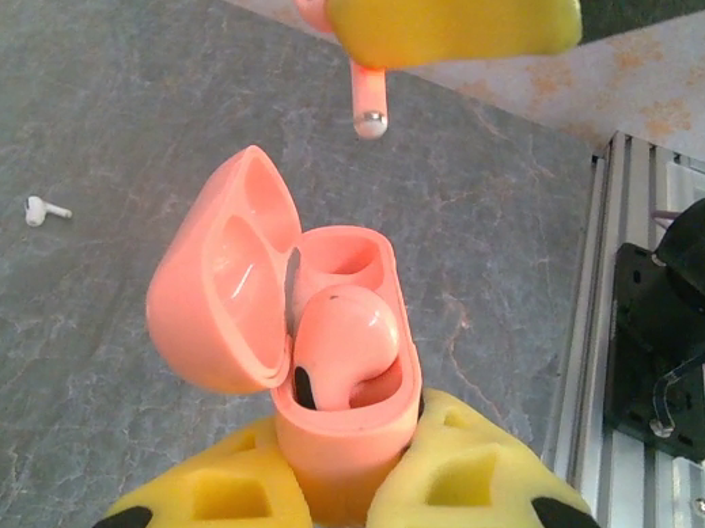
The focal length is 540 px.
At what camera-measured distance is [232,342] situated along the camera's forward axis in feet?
0.21

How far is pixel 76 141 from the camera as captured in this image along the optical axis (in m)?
0.46

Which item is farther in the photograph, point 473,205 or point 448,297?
point 473,205

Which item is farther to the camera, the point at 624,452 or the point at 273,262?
the point at 624,452

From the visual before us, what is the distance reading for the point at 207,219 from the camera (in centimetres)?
7.5

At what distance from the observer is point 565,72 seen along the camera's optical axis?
0.64 m

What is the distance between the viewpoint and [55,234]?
1.286ft

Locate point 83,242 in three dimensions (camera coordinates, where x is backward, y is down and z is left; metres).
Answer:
(-0.393, -0.016, 0.202)

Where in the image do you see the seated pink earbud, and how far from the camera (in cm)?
(345, 337), 7.4 cm

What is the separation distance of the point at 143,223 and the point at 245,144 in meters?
0.14

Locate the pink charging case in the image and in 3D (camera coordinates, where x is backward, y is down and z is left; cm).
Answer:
(345, 402), at (-7.5, 1.9, 0.1)

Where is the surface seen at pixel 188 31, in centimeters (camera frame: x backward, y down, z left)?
(-61.5, -27.6, 19.6)

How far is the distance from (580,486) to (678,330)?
0.450 ft

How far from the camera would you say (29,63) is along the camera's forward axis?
20.43 inches

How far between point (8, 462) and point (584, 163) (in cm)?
58.7

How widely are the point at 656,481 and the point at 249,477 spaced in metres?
0.39

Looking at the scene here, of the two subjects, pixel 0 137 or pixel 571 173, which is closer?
pixel 0 137

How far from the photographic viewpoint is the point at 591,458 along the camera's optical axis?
1.207 feet

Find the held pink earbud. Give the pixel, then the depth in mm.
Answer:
(367, 90), 88 mm

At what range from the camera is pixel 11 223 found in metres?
0.39
